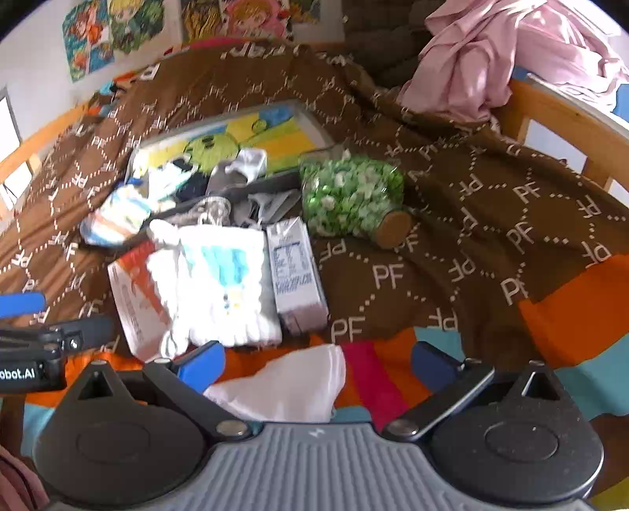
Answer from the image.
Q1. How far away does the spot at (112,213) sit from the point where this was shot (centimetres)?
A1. 31 centimetres.

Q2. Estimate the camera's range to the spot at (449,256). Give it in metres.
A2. 0.28 metres.

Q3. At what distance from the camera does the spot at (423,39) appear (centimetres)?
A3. 47 centimetres.

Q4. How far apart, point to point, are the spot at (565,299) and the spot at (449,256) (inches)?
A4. 5 inches.

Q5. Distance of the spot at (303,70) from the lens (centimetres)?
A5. 55 centimetres.

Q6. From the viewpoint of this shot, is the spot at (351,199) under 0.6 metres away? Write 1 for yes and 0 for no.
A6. 1

